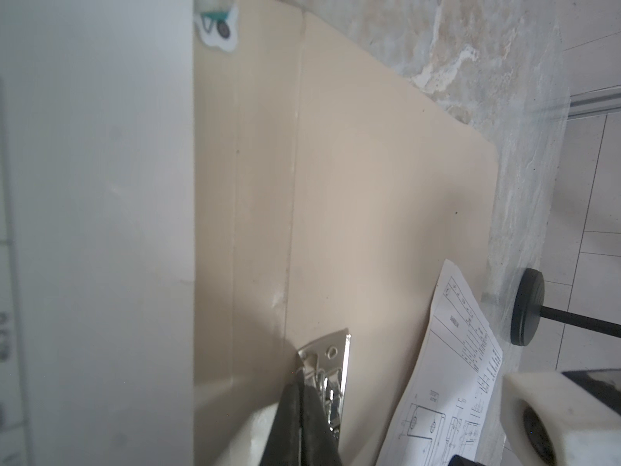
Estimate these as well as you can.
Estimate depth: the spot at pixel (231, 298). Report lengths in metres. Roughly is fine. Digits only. 0.08
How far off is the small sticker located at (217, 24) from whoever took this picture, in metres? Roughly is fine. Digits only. 0.07
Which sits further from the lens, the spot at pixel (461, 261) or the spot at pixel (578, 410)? spot at pixel (461, 261)
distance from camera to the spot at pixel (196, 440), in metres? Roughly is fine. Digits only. 0.07
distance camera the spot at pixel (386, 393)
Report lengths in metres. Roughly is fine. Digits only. 0.15
